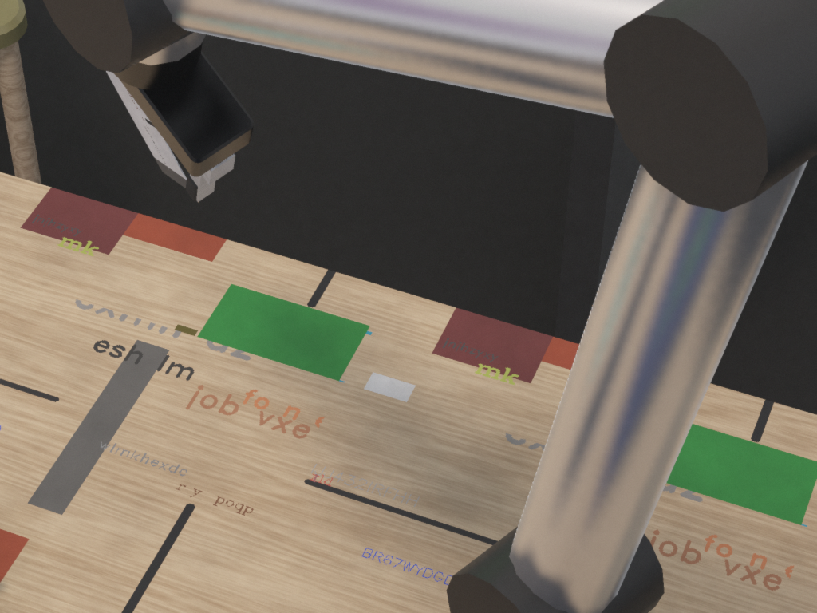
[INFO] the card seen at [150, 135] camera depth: 1.30 meters
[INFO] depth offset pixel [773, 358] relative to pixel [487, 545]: 1.09 meters
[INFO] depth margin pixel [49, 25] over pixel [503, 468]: 1.47 meters
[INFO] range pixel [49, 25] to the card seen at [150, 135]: 1.62 meters
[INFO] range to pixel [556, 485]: 1.06 meters
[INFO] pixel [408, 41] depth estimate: 0.90 meters
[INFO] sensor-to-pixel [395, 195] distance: 2.63 meters
